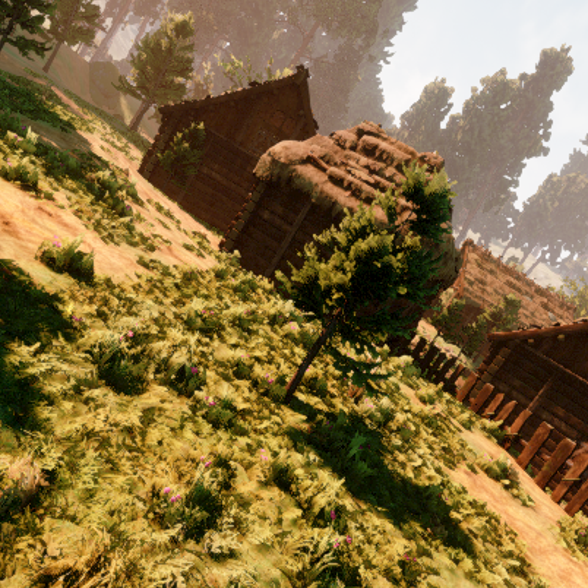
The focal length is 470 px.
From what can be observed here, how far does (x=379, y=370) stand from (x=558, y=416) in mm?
9076

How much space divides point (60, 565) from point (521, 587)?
5263 millimetres

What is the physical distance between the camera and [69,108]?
27277mm

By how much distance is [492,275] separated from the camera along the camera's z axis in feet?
136

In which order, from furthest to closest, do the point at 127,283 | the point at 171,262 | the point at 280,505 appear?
the point at 171,262 → the point at 127,283 → the point at 280,505

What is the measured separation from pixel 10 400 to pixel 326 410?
4.46 meters

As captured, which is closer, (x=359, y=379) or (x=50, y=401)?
(x=50, y=401)

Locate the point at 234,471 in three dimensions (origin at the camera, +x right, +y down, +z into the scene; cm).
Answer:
(-56, 168, 438)

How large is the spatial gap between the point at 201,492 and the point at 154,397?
1459 mm

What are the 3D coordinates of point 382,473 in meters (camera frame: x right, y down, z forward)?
(1.16, 2.37, 6.12)

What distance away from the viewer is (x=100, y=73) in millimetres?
53284

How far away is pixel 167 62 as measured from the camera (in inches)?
1351

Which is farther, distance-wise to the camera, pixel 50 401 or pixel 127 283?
pixel 127 283

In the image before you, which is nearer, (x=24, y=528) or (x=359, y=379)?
(x=24, y=528)

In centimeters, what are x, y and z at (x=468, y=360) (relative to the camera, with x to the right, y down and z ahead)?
(1414, 543, 3789)

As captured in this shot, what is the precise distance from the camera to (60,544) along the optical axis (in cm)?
271

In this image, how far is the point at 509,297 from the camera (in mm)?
36833

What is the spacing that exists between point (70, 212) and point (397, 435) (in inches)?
278

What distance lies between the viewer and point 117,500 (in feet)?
10.6

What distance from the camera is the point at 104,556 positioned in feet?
9.02

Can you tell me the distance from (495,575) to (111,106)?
2352 inches

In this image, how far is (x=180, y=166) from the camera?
2150 cm

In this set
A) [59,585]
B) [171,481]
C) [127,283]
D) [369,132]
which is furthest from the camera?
[369,132]
